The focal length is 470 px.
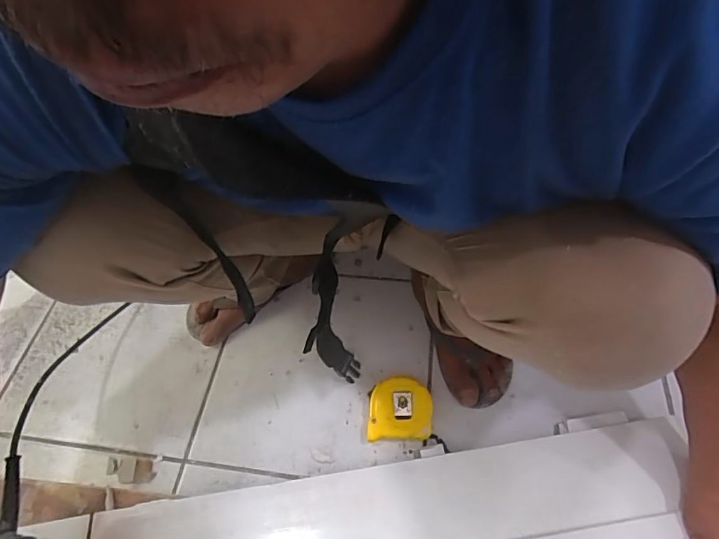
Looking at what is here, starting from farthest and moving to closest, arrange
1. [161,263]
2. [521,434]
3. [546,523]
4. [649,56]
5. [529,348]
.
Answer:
[521,434] > [546,523] > [161,263] > [529,348] > [649,56]

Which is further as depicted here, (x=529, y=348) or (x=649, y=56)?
(x=529, y=348)

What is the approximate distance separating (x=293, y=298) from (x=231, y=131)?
1.591 ft

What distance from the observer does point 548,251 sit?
0.281m

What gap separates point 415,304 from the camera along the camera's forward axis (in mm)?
678

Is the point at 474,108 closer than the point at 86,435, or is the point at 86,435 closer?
the point at 474,108

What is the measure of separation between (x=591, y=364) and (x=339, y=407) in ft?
1.263

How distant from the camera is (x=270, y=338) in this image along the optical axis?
2.224 feet

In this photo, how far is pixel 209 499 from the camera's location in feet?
1.713

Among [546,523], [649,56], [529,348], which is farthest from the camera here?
[546,523]

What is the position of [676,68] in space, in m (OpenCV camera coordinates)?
(0.123, -0.079, 0.183)

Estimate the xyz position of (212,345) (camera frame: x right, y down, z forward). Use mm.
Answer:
(-210, 109, 668)

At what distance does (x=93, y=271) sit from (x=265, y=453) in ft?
1.120

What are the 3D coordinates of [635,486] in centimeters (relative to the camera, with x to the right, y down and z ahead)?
(30.0, 23.6, 50.9)

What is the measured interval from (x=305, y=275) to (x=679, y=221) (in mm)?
546

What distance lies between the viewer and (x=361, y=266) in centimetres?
73.5

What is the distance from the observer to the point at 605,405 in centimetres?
59.6

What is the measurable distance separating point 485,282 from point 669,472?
39.0 centimetres

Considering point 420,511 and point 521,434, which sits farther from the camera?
point 521,434

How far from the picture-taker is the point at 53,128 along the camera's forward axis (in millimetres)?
247

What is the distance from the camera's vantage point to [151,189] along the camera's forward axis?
338 millimetres

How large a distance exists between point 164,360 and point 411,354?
0.352m

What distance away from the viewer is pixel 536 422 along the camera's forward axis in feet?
1.920
